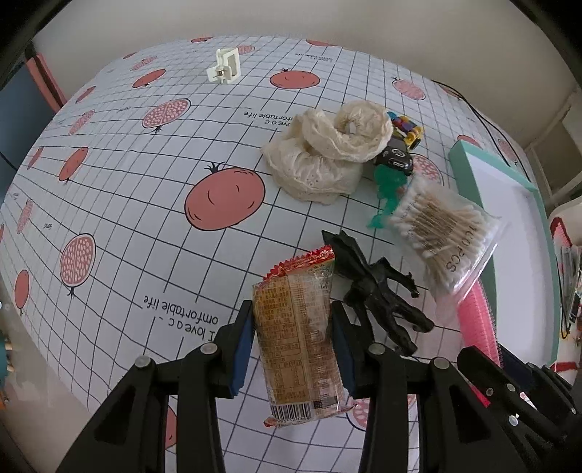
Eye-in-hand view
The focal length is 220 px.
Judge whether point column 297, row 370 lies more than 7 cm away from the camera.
yes
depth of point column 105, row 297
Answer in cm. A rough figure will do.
roughly 15 cm
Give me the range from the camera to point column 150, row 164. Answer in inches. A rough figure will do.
roughly 8 in
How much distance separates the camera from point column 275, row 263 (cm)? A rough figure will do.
roughly 17 cm
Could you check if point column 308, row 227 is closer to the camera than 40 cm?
yes
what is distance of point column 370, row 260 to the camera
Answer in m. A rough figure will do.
roughly 0.17 m
